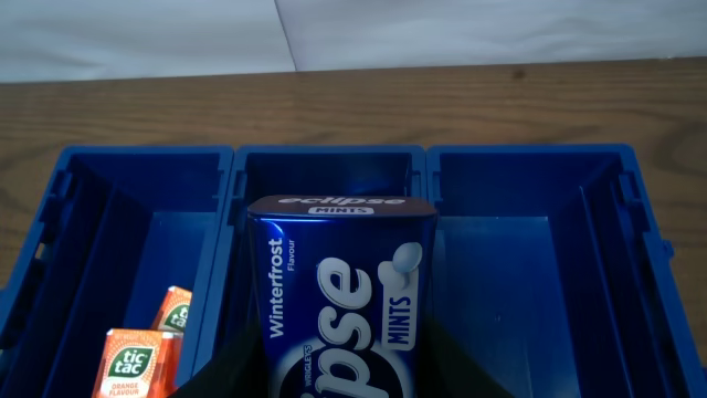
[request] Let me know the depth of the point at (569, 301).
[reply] Maybe 21.8 cm.
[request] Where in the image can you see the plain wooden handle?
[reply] I can't find the plain wooden handle in this picture.
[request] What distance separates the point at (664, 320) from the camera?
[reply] Somewhere near 14.5 cm.
